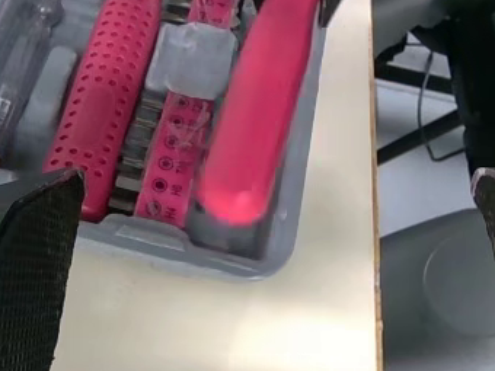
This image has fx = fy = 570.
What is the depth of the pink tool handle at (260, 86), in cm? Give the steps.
True size ≈ 1.9 cm
Edges: (231, 79), (297, 97)
Size in the image = √((297 - 231)² + (97 - 79)²) = 68 px
Depth = focal length · true size / size in the image = 570 · 1.9 / 68 = 15.9 cm
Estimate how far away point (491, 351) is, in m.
0.257
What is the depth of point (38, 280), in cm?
7.8
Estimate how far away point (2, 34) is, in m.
0.193
